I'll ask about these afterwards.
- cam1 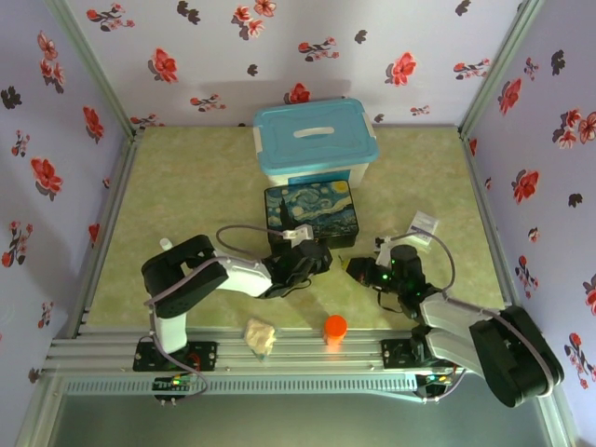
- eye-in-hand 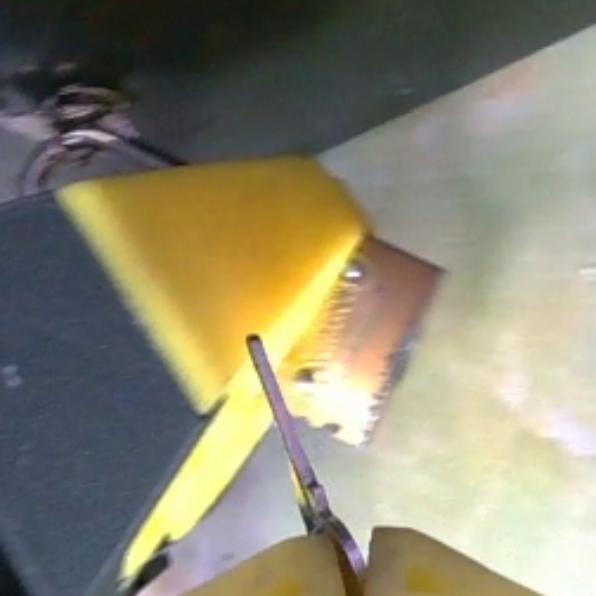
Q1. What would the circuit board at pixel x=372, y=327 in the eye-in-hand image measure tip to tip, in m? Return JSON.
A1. {"result_m": 0.029}

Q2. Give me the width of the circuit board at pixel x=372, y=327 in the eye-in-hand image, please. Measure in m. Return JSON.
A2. {"result_m": 0.014}

